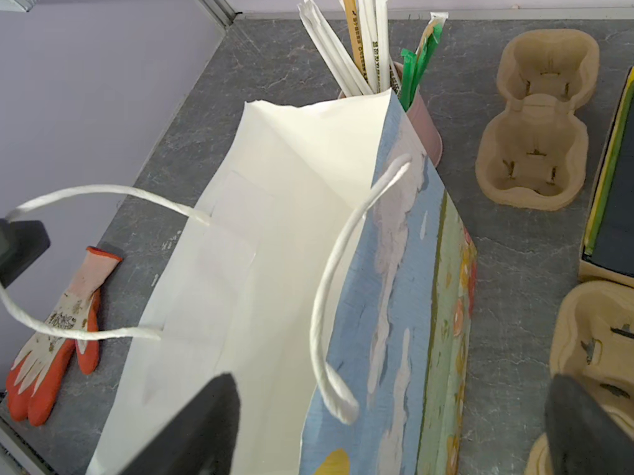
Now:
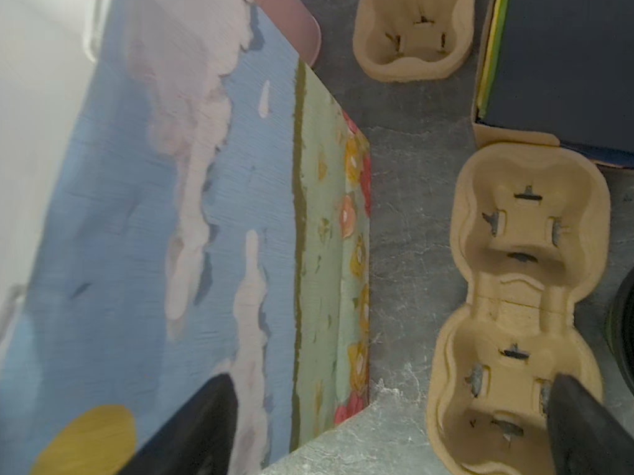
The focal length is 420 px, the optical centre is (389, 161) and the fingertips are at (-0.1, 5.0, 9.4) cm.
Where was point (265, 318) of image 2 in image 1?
[407, 401]
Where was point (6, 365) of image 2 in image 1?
[311, 410]
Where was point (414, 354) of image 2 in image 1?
[501, 459]
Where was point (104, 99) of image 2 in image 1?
[364, 241]
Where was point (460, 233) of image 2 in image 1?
[559, 356]
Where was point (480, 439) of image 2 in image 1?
out of view
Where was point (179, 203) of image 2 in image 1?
[379, 307]
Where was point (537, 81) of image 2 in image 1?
out of view
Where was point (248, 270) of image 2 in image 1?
[403, 360]
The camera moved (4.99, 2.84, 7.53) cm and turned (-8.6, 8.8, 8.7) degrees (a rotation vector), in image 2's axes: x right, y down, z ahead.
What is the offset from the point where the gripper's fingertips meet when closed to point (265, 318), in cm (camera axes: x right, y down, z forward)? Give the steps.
Match in image 1: (407, 401)
Lens distortion: small
Without the rotation = (407, 401) rotated by (8.6, -8.8, -8.7) degrees = (373, 323)
Parallax in x = 373 - 265 = 108 px
Pixels from centre = 373 - 389 = -16 px
Depth = (focal length * move right - pixels from centre * move ahead) / parallax = (420 * 4.99 - (-16) * 7.53) / 108 = (2095.8 - (-120.48)) / 108 = 2216.28 / 108 = 20.5 cm
Right of the camera ~ -6.1 cm
Down from the camera ~ 7.2 cm
Offset = (right, down, depth) - fingertips = (-6.1, 7.2, 20.5) - (-0.1, 5.0, 9.4) = (-6.0, 2.2, 11.1) cm
Between the fingers? no
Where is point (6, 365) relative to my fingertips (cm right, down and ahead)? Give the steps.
Match in image 1: (311, 410)
Lens distortion: small
Without the rotation = (311, 410) rotated by (8.6, -8.8, -8.7) degrees = (284, 351)
Parallax in x = 284 - 6 = 278 px
Pixels from centre = 284 - 389 = -105 px
Depth = (focal length * move right - pixels from centre * move ahead) / parallax = (420 * 4.99 - (-105) * 7.53) / 278 = (2095.8 - (-790.65)) / 278 = 2886.45 / 278 = 10.4 cm
Right of the camera ~ -9.5 cm
Down from the camera ~ 4.8 cm
Offset = (right, down, depth) - fingertips = (-9.5, 4.8, 10.4) - (-0.1, 5.0, 9.4) = (-9.4, -0.2, 1.0) cm
Between the fingers? no
